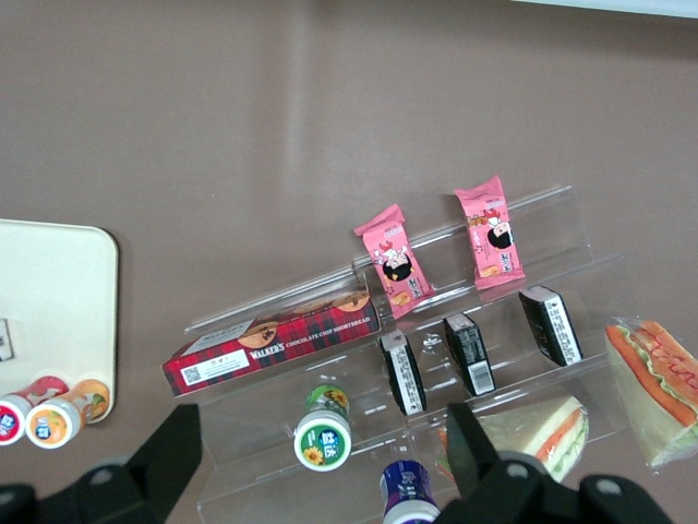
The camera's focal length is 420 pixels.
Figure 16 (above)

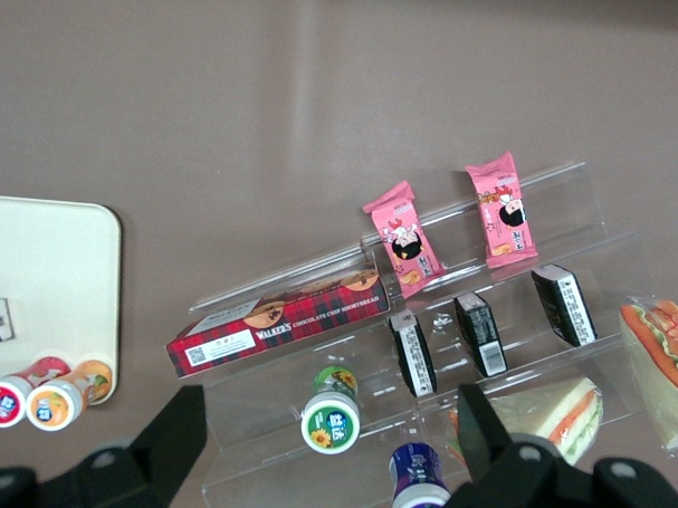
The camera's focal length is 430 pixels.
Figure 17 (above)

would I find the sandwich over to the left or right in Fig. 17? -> Right.
